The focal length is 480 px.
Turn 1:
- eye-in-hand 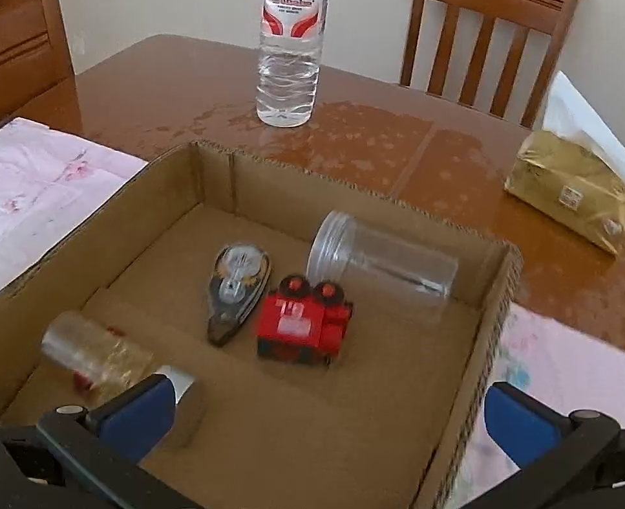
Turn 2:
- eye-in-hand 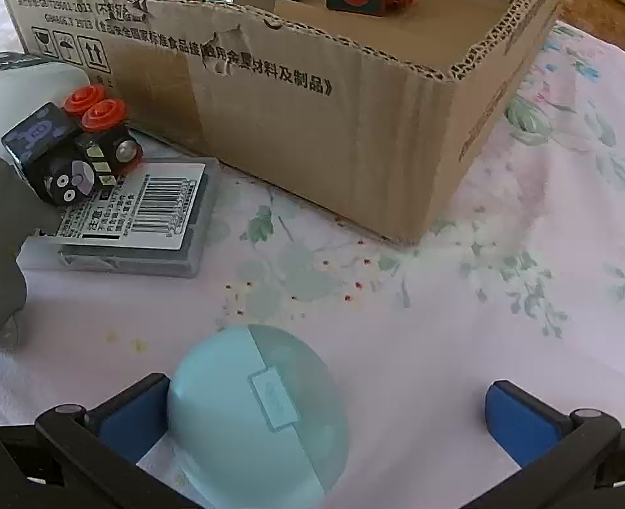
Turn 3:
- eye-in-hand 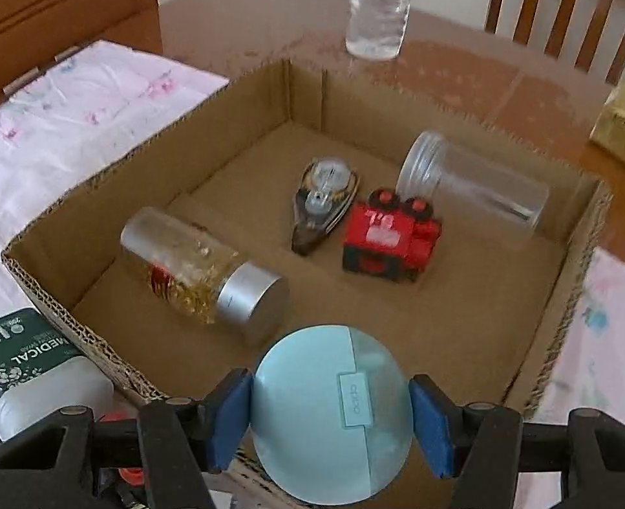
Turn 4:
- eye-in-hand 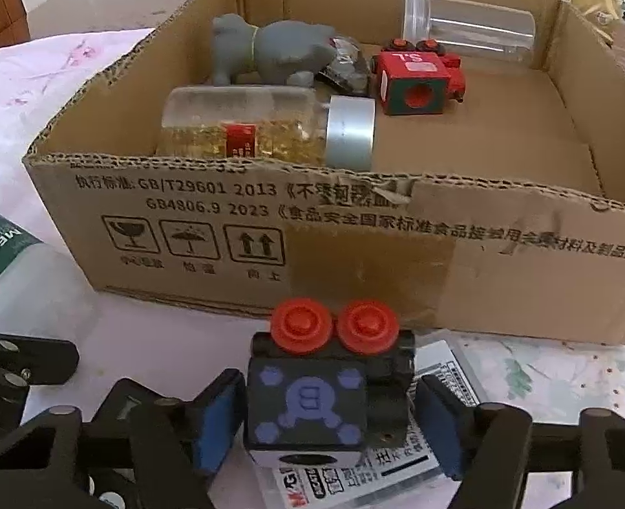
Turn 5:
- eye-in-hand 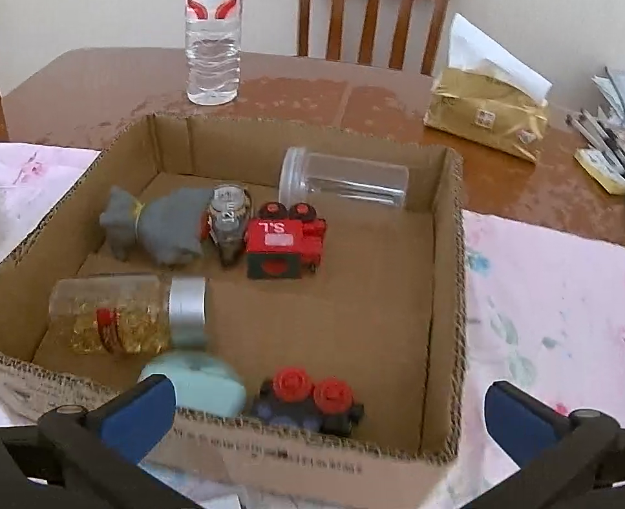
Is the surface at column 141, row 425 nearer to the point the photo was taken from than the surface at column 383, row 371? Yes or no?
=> yes
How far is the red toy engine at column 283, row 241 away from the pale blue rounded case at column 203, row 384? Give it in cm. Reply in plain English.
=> The straight-line distance between the red toy engine at column 283, row 241 and the pale blue rounded case at column 203, row 384 is 10.8 cm.
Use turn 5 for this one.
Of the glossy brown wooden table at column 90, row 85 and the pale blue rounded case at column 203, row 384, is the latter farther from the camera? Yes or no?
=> no
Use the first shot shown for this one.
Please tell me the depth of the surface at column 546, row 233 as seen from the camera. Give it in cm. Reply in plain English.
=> The picture puts the surface at column 546, row 233 at a depth of 40.6 cm.
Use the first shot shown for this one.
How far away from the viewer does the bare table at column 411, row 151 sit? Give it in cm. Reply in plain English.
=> In camera coordinates, the bare table at column 411, row 151 has a depth of 48.1 cm.
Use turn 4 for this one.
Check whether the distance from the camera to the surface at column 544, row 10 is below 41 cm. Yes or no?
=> yes
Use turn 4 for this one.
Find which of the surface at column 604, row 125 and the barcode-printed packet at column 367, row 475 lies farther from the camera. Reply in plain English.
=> From the camera's viewpoint, the farther of the surface at column 604, row 125 and the barcode-printed packet at column 367, row 475 is the surface at column 604, row 125.
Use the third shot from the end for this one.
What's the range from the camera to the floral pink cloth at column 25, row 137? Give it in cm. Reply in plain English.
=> The range from the camera to the floral pink cloth at column 25, row 137 is 39.7 cm.
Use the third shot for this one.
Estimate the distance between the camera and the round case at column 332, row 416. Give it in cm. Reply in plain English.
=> The round case at column 332, row 416 sits 12.6 cm from the camera.
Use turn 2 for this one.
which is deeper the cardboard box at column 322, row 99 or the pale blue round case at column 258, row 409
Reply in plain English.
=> Comparing the pale blue round case at column 258, row 409 and the cardboard box at column 322, row 99, the more distant object is the cardboard box.
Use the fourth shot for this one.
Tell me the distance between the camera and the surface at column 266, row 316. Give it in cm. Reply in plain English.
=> Along the camera's viewing axis, the surface at column 266, row 316 is 19.4 cm out.
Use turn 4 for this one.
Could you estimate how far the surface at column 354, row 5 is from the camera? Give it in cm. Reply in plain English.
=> The distance from the camera to the surface at column 354, row 5 is 31.6 cm.
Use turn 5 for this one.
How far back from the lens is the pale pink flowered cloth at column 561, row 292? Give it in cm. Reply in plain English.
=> Seen from the camera, the pale pink flowered cloth at column 561, row 292 lies at a depth of 33.8 cm.
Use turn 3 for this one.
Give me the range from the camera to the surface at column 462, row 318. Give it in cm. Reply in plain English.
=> The surface at column 462, row 318 has a depth from the camera of 26.3 cm.
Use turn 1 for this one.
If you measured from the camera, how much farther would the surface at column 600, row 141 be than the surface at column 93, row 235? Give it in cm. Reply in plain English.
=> Measured from the camera, the surface at column 600, row 141 sits behind the surface at column 93, row 235 by 5.9 cm.
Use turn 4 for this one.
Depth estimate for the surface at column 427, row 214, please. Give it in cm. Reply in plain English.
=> The surface at column 427, row 214 sits 13.8 cm from the camera.
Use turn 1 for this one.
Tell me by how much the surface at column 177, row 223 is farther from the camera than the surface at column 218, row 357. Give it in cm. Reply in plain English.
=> The extra depth of the surface at column 177, row 223 over the surface at column 218, row 357 is 8.3 cm.
